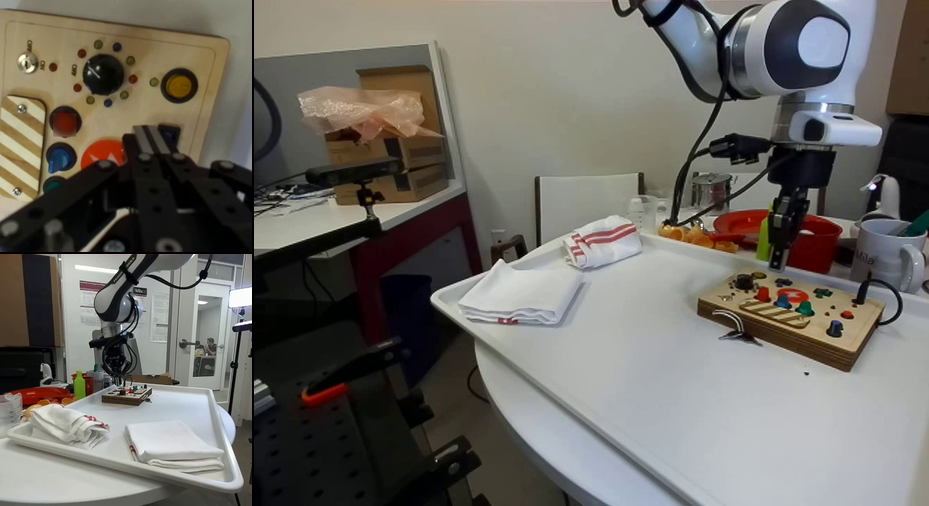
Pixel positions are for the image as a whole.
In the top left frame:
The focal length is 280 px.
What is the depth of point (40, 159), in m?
0.206
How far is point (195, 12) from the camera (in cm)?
19.2
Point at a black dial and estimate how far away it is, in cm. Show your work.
Location: (103, 74)
Edge pixels: (82, 74), (124, 74)
Apparent span = 124 - 82 = 42 px
True span ~ 2.6 cm
Depth = focal length * true span / apparent span = 280 * 2.6 / 42 = 17.3 cm
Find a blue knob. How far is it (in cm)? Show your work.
Location: (61, 158)
Edge pixels: (46, 159), (76, 153)
Apparent span = sqrt((76 - 46)**2 + (159 - 153)**2) = 31 px
True span ~ 2.2 cm
Depth = focal length * true span / apparent span = 280 * 2.2 / 31 = 19.9 cm
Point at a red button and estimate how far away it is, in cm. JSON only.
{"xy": [64, 122], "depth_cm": 19.4}
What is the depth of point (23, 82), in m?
0.193
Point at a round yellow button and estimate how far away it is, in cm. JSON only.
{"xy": [179, 86], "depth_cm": 17.8}
